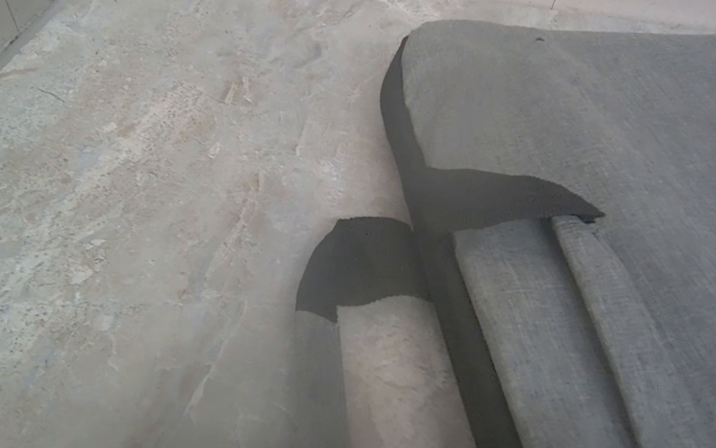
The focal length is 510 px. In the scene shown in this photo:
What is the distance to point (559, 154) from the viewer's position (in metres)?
0.215

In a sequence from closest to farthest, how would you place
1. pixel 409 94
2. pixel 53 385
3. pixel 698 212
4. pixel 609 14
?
pixel 53 385
pixel 698 212
pixel 409 94
pixel 609 14

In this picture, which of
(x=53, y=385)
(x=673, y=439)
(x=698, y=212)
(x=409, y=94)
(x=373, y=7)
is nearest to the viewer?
(x=673, y=439)

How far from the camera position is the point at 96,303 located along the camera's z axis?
0.191m

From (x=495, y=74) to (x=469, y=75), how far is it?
1.3 cm

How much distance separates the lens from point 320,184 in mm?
237

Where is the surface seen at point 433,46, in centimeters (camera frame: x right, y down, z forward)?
(3.9, -8.8, 26.5)

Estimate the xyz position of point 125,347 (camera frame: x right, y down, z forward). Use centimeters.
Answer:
(-8.3, 4.1, 18.2)

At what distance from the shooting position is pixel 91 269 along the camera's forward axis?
0.657 feet

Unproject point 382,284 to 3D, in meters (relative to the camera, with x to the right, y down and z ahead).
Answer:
(0.009, 0.022, 0.205)

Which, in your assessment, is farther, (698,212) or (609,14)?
(609,14)

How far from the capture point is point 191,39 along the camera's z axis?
0.307m

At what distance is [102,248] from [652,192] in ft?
0.726

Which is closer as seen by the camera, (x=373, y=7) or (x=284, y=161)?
(x=284, y=161)

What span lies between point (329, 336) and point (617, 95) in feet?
0.581

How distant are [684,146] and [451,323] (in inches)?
5.40

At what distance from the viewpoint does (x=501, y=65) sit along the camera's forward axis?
10.07 inches

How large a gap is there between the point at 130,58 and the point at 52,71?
0.044 metres

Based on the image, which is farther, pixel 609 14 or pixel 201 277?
pixel 609 14

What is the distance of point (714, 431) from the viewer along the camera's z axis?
0.477ft

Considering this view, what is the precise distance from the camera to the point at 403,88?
0.242 metres

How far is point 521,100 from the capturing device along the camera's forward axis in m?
0.238

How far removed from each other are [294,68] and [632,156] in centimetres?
18.1
